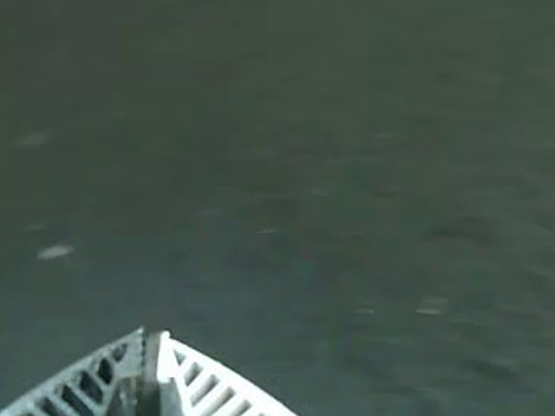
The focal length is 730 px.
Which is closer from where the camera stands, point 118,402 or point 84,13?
point 118,402

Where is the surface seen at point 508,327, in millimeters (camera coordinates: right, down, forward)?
(74, 39, 245)

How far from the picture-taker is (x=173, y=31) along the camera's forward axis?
12.11 inches

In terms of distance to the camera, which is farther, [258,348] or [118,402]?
[258,348]

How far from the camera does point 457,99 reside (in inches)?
11.26

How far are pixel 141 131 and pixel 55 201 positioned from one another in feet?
0.142

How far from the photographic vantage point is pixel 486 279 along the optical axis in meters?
0.253

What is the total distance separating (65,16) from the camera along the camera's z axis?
0.315 m

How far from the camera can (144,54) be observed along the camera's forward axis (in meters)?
0.303

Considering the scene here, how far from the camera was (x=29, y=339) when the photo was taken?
244 mm

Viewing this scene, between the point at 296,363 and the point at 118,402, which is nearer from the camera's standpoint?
the point at 118,402

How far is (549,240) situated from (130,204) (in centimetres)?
14.6

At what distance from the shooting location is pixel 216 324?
24.7cm

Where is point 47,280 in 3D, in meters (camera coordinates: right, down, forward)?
(-0.081, 0.026, 0.254)

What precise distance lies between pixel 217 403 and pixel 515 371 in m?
0.152

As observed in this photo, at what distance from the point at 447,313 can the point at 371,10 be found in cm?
13.1

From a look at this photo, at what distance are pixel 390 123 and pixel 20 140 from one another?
0.143 m

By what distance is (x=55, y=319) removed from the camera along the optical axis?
0.248 m

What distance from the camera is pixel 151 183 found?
273mm

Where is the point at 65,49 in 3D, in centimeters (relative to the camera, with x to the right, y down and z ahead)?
(-8.9, -6.7, 30.6)

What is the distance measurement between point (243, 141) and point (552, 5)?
13.3 centimetres
